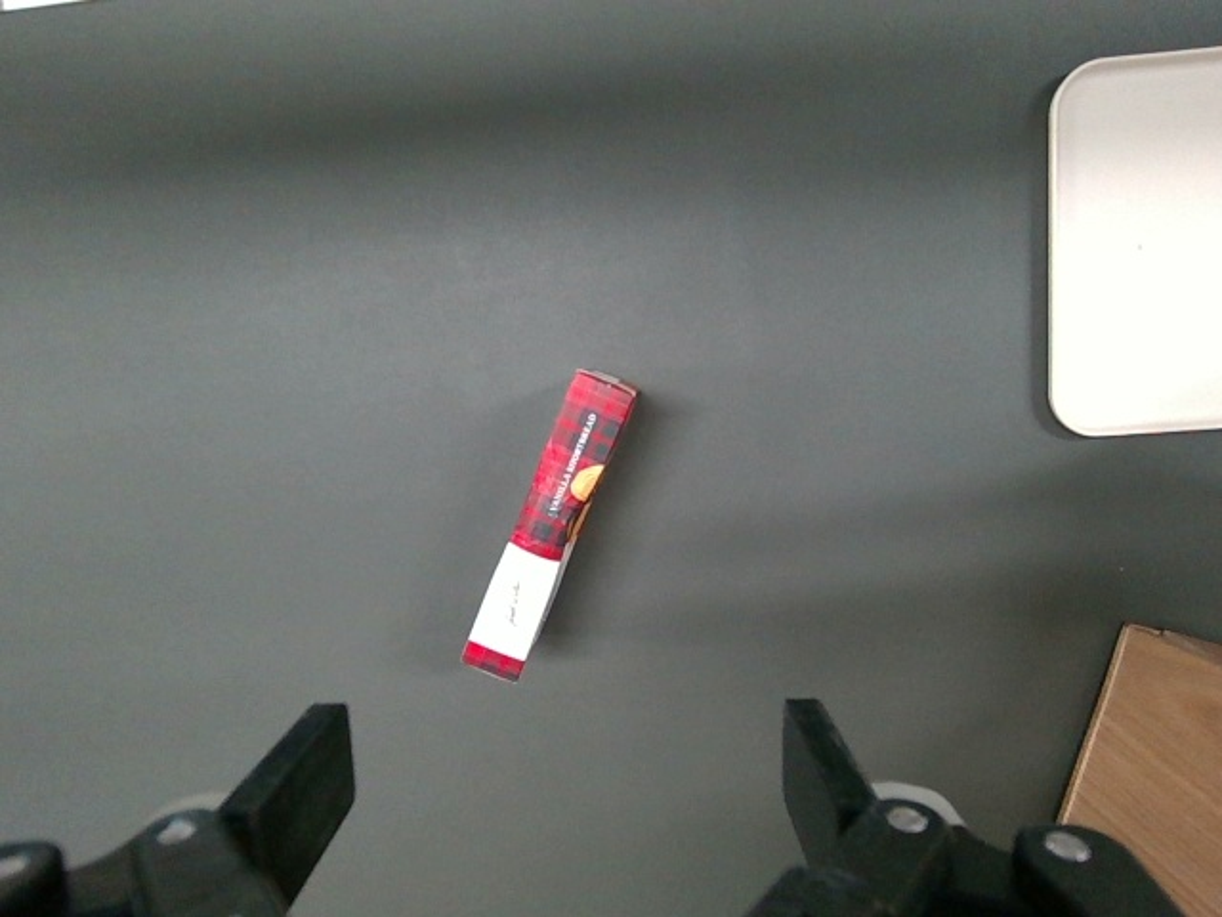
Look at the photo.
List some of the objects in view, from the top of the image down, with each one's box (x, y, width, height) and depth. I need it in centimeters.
white tray: [1048, 48, 174, 388]; 53.7 cm
red plaid box: [462, 371, 176, 309]; 47.2 cm
brown wooden box: [1060, 625, 162, 292]; 51.0 cm

